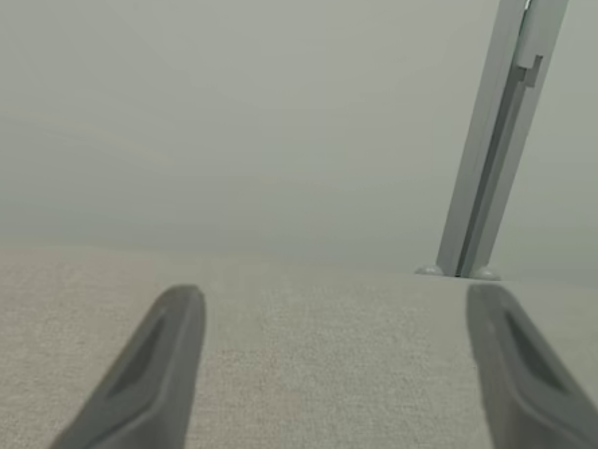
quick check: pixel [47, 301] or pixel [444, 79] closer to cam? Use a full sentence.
In the depth comparison of pixel [47, 301] and pixel [444, 79], the closer one is pixel [47, 301].
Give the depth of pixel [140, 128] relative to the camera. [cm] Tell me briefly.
Pixel [140, 128] lies at roughly 68.8 centimeters from the camera.
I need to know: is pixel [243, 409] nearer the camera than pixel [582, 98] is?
yes
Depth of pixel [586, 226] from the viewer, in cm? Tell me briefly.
The camera depth at pixel [586, 226] is 76.8 centimeters.
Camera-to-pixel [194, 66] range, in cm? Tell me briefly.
The range from the camera to pixel [194, 66] is 66.9 centimeters.
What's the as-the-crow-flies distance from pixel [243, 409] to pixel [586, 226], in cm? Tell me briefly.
As the crow flies, pixel [243, 409] to pixel [586, 226] is 60.0 centimeters.
